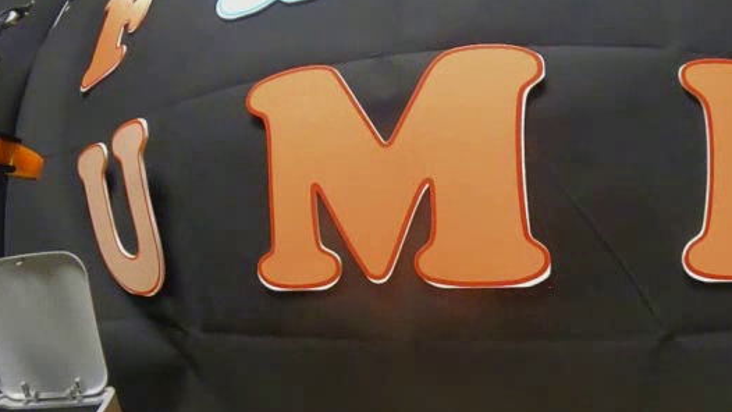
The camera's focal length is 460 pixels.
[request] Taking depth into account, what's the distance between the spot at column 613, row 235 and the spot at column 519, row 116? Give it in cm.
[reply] approx. 18.4 cm
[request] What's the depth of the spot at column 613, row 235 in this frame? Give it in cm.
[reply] approx. 43.6 cm
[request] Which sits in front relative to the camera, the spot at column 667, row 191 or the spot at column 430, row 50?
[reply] the spot at column 667, row 191
